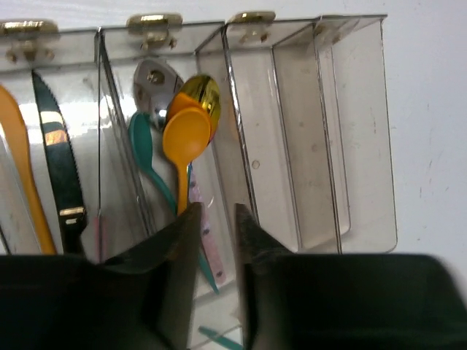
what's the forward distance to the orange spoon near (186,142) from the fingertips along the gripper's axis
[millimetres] 81 mm
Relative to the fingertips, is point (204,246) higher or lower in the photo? Lower
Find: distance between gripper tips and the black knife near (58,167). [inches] 5.5 in
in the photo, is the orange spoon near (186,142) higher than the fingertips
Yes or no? Yes
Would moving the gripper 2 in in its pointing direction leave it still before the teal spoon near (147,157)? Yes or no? Yes
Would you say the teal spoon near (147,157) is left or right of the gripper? Left
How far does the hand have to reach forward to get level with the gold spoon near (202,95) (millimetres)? 96 mm
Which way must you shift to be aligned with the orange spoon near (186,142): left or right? Left
